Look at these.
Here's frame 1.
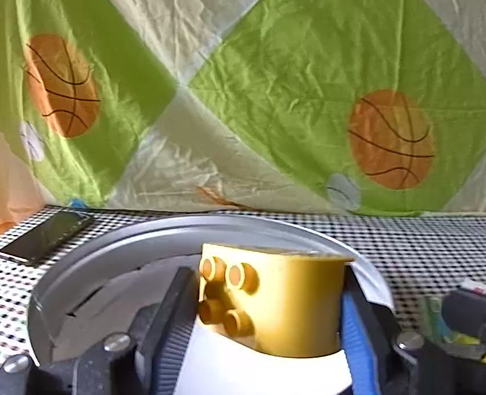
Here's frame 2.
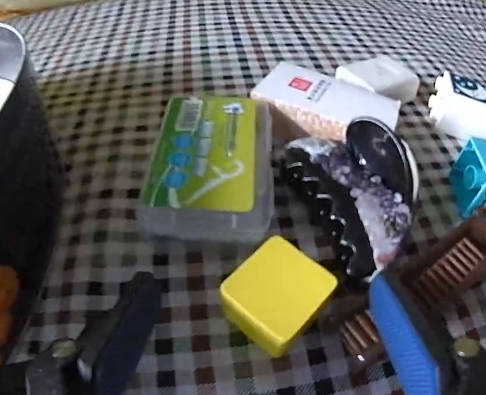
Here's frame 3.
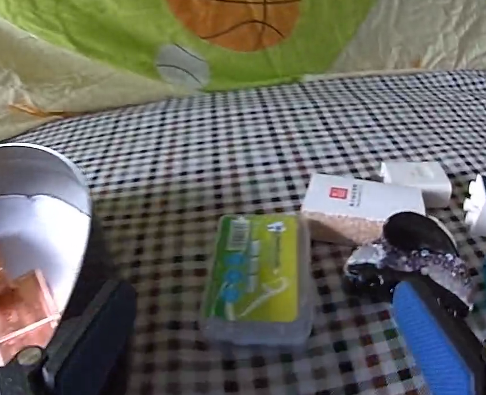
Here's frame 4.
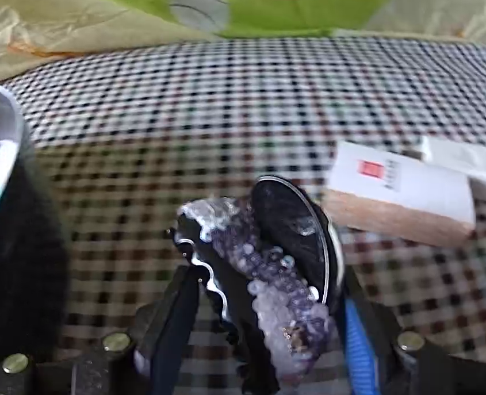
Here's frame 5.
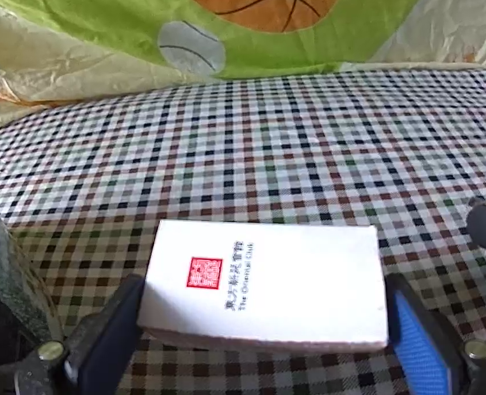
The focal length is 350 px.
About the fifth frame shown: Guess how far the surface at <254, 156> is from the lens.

approx. 9.7 inches

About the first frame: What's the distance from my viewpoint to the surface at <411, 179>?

approx. 20.5 inches

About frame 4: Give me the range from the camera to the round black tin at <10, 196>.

approx. 4.3 inches

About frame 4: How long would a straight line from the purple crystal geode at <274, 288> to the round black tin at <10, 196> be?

approx. 3.9 inches

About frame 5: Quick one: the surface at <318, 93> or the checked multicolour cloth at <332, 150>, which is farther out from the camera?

the surface at <318, 93>

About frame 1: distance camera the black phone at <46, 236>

approx. 17.0 inches

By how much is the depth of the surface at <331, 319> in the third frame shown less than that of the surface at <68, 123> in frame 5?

5.2 inches

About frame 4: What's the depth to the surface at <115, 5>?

approx. 12.3 inches

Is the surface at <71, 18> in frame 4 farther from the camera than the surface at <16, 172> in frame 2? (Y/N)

Y

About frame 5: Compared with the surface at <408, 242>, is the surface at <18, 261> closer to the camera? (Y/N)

Y

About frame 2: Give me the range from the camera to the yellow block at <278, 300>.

approx. 4.2 inches

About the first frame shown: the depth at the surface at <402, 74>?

approx. 18.0 inches

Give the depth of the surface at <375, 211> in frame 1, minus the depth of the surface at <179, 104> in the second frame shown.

15.2 inches

